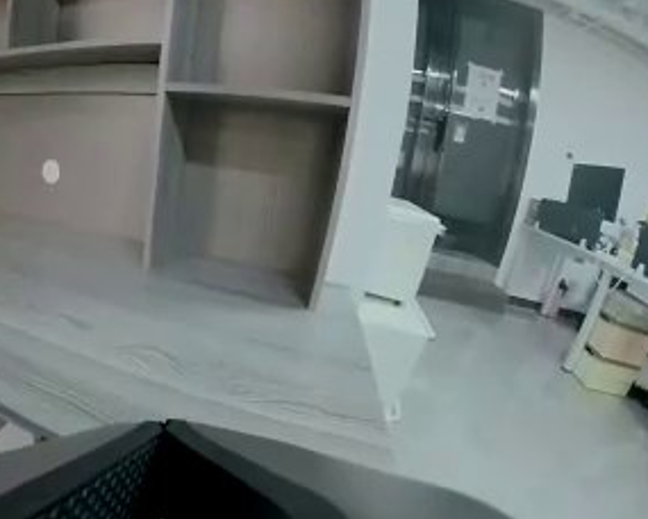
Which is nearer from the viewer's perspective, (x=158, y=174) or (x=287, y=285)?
(x=158, y=174)

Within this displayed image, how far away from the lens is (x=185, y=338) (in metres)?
0.342

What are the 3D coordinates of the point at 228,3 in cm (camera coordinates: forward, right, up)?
(48.5, -12.2, 42.9)

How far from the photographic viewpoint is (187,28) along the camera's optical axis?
43.6cm

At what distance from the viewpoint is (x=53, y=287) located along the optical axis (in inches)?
13.30

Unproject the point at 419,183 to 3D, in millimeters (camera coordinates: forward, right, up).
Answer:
(3671, 984, 751)

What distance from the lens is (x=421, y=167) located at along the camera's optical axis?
3.630 meters

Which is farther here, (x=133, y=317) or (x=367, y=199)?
(x=367, y=199)

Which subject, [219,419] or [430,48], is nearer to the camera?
[219,419]

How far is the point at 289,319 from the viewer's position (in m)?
0.456

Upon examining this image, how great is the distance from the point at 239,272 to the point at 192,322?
206 mm

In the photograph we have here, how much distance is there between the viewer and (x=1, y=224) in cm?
47.6

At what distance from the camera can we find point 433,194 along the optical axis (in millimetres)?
3707

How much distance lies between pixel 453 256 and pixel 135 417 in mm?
3890

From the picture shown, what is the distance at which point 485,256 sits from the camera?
12.802 feet

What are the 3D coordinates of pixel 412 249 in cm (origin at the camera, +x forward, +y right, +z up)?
(111.3, 26.9, 3.0)

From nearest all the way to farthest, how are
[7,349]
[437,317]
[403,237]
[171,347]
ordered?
[7,349], [171,347], [403,237], [437,317]

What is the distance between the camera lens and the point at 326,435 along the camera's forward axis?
27.5cm

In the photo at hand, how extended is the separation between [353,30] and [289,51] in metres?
0.121

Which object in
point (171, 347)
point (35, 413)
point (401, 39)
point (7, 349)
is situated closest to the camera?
point (35, 413)

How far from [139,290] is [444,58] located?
3842mm

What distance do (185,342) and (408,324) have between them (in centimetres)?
82.8

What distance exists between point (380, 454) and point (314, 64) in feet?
1.745
